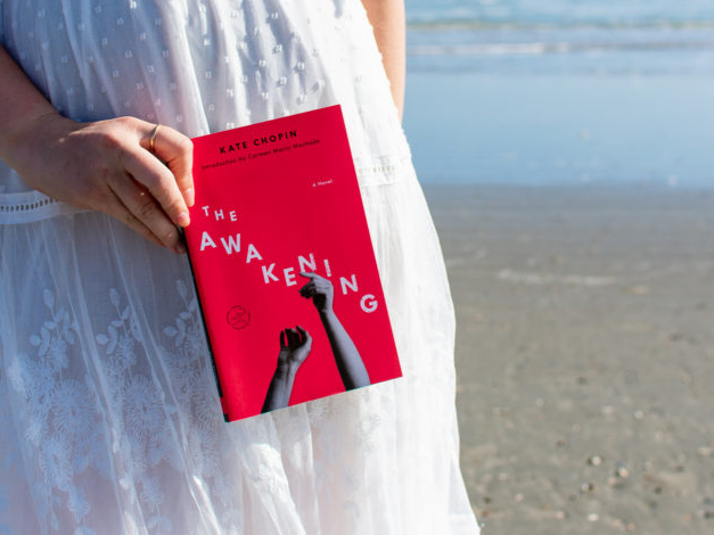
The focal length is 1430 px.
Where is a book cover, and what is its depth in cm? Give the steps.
Location: (286, 264)
Edges: (268, 122), (304, 400)
Size in pixels = √((304 − 268)² + (400 − 122)²) = 280 px
True size ≈ 19.5 cm
Depth = focal length × true size / size in pixels = 1430 × 19.5 / 280 = 99.6 cm
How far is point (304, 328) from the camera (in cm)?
99.9
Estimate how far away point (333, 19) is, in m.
1.097
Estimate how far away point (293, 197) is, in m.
0.997
